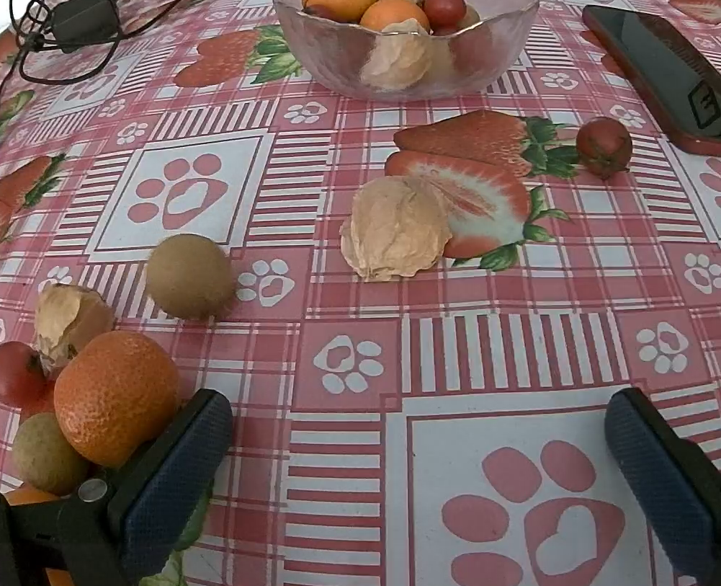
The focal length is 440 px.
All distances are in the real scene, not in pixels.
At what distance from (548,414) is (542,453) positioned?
0.43 inches

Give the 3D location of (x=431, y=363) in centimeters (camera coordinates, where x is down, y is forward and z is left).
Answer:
(1.9, 11.9, -1.9)

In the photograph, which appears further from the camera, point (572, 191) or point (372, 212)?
point (572, 191)

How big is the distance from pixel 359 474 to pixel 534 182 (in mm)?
118

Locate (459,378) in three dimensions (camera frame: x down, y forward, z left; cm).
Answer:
(2.3, 11.6, -2.6)

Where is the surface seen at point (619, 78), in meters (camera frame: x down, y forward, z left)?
(-0.117, 0.191, -0.139)

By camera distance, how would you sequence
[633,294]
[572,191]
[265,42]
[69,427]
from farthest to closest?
[265,42]
[572,191]
[633,294]
[69,427]

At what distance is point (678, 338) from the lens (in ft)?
0.368

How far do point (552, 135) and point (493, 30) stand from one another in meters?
0.051

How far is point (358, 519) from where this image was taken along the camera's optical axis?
3.89 inches

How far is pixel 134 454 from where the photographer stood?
3.57 inches

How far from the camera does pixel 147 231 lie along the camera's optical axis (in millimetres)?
160

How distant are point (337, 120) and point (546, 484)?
6.38 inches

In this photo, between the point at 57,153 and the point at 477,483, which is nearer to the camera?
the point at 477,483

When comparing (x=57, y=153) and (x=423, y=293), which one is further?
(x=57, y=153)

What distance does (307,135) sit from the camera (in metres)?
0.180

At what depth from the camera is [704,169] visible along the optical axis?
0.495 ft

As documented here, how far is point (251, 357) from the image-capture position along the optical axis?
12.7 cm

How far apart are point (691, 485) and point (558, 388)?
53 mm

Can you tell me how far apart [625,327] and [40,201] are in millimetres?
262

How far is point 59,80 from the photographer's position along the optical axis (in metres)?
0.274

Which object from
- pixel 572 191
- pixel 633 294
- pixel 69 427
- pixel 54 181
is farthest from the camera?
pixel 54 181

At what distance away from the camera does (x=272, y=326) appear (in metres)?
0.131
